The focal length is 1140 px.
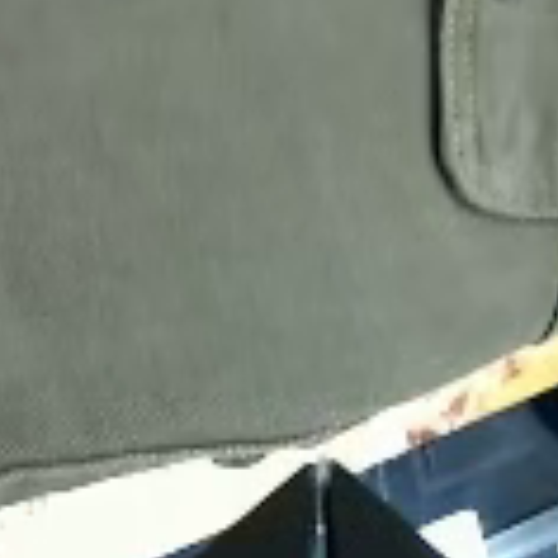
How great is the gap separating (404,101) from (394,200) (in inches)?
1.07

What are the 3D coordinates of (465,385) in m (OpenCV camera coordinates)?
(0.058, 0.033, 0.349)

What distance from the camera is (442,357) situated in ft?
1.09

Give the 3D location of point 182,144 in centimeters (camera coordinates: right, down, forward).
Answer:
(-2.4, -3.4, 28.8)

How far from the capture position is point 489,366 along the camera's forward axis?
351 millimetres

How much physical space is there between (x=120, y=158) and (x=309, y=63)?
0.06 m

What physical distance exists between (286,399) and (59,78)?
10.4cm

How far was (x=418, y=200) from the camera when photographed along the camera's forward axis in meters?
0.32

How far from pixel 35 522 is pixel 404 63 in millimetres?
158

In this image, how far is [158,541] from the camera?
1.029 feet

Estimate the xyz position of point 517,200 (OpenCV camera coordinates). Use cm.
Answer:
(7.0, -2.3, 33.3)

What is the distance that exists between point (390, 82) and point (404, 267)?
0.05m

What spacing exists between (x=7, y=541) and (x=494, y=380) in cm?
15.4

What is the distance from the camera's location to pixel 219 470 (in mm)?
319

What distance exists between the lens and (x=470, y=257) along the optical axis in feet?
1.08

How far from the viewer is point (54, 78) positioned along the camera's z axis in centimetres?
27.3

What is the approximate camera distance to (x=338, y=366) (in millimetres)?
315

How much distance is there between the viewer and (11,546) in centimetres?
29.7
